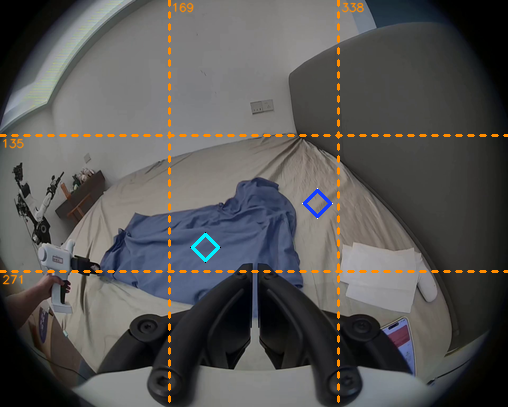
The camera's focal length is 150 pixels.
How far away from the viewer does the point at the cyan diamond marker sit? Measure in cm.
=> ~35.4cm
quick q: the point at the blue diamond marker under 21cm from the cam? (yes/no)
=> No
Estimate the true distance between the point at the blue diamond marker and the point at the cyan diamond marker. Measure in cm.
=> ~32.9cm
